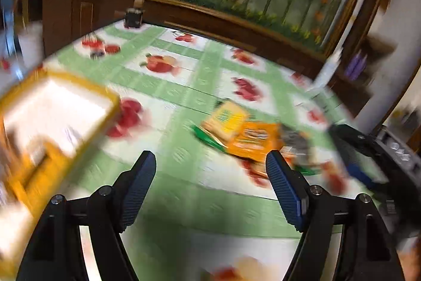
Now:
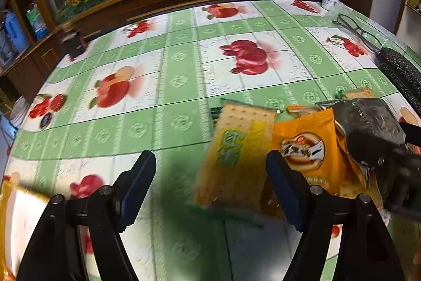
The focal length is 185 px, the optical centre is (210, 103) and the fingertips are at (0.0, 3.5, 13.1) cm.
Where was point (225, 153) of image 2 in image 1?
[221, 116]
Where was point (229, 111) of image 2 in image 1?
[228, 103]
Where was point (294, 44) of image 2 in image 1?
[275, 97]
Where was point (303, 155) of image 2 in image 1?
[256, 135]
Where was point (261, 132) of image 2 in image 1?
[240, 117]
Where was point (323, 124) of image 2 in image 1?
[272, 128]
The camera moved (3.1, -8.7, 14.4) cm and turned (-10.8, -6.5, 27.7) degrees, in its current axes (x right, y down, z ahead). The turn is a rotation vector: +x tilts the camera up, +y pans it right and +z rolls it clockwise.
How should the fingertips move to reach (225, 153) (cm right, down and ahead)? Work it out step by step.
In image 1: (221, 116)
Lens distortion: small
Without the rotation = (221, 116) rotated by (10.8, 6.5, -27.7) degrees = (238, 70)
Shift in y = 70 - 153 = -83 px
Pixels from centre = 70 - 103 = -33 px
Depth = (focal length * move down - pixels from centre * move ahead) / shift = (185 * (-8.7) - (-33) * 14.4) / (-83) = (-1609.5 - (-475.2)) / (-83) = -1134.3 / (-83) = 13.7 cm
Right of the camera = (x - centre x) * depth / focal length = (225 - 210) * 13.7 / 185 = 1.1 cm
Down from the camera = (y - centre y) * depth / focal length = (153 - 103) * 13.7 / 185 = 3.7 cm
Offset = (right, down, depth) - fingertips = (1.1, 3.7, 13.7) - (0.0, 3.5, 13.1) = (1.1, 0.2, 0.6) cm
Would closing now pinch that exact spot? maybe
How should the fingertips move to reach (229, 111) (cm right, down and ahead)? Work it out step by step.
In image 1: (228, 103)
Lens distortion: small
Without the rotation = (228, 103) rotated by (10.8, 6.5, -27.7) degrees = (239, 55)
Shift in y = 55 - 111 = -56 px
Pixels from centre = 55 - 103 = -48 px
Depth = (focal length * move down - pixels from centre * move ahead) / shift = (185 * (-8.7) - (-48) * 14.4) / (-56) = (-1609.5 - (-691.2)) / (-56) = -918.3 / (-56) = 16.4 cm
Right of the camera = (x - centre x) * depth / focal length = (229 - 210) * 16.4 / 185 = 1.7 cm
Down from the camera = (y - centre y) * depth / focal length = (111 - 103) * 16.4 / 185 = 0.7 cm
Offset = (right, down, depth) - fingertips = (1.7, 0.7, 16.4) - (0.0, 3.5, 13.1) = (1.7, -2.8, 3.3) cm
Would closing now pinch that exact spot? no
